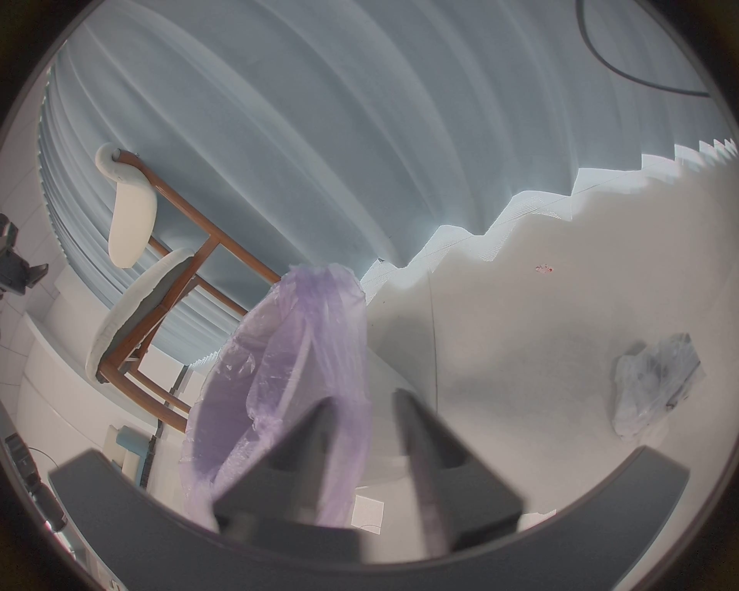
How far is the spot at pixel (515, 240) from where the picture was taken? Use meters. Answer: The depth is 0.339 m.
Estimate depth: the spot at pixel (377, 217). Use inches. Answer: 15.5 in, roughly.
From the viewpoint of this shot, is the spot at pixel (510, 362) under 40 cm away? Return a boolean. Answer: true
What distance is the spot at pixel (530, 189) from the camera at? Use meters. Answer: About 0.345 m.
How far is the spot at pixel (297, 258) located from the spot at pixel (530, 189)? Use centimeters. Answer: Looks like 60.3 cm.
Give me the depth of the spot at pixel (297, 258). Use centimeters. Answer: Estimated at 50.5 cm.
